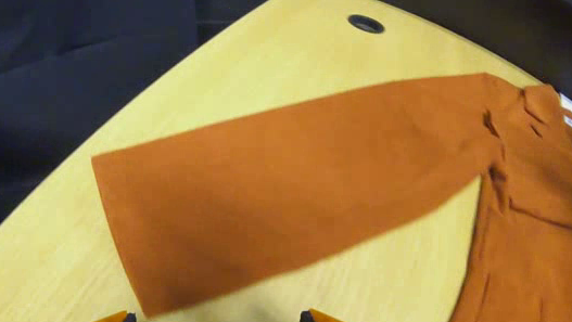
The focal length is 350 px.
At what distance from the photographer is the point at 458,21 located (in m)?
0.47

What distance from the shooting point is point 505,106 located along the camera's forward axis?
371mm

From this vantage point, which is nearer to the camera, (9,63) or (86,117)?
(9,63)

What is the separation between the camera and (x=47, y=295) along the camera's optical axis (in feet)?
0.46

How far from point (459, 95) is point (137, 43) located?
0.53 m

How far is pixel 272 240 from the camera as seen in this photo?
0.20 metres

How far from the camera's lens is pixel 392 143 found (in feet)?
0.92

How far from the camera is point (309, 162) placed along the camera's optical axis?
24.9 centimetres

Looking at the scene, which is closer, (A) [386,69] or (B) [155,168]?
(B) [155,168]

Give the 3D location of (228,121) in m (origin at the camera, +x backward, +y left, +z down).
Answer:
(-0.256, 0.043, -0.034)

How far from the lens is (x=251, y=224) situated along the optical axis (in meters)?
0.21

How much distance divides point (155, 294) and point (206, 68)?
225 mm

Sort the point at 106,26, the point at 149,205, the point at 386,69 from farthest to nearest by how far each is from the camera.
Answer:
the point at 106,26 > the point at 386,69 > the point at 149,205

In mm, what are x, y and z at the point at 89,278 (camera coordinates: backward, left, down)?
(-155, 104, 72)

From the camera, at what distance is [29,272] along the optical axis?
14.5 cm

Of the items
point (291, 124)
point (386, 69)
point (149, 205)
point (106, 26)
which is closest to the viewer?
point (149, 205)

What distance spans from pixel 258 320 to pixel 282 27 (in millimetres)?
350

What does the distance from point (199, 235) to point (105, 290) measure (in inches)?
2.57

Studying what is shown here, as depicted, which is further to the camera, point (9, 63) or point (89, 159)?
point (9, 63)

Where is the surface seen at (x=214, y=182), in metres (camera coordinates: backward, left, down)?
(-0.219, 0.046, 0.016)

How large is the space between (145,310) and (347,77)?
290 mm

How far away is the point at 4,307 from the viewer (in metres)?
0.13

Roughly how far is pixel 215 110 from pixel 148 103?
5.4cm
